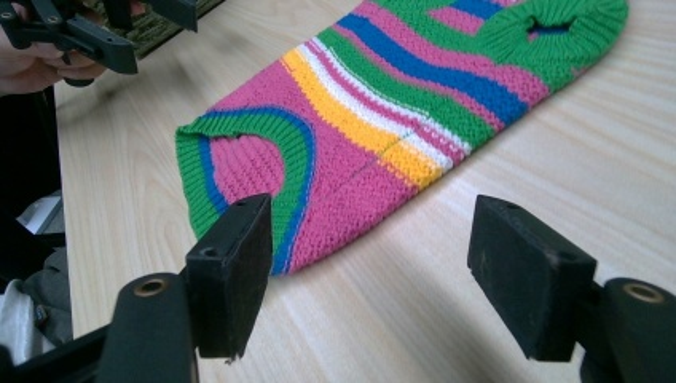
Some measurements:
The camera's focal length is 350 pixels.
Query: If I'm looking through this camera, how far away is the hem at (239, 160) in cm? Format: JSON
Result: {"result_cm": 20.8}
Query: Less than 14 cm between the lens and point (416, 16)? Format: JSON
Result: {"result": false}
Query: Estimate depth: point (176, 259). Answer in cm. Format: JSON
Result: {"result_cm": 19.2}
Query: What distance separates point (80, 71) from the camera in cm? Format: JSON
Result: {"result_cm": 30.5}
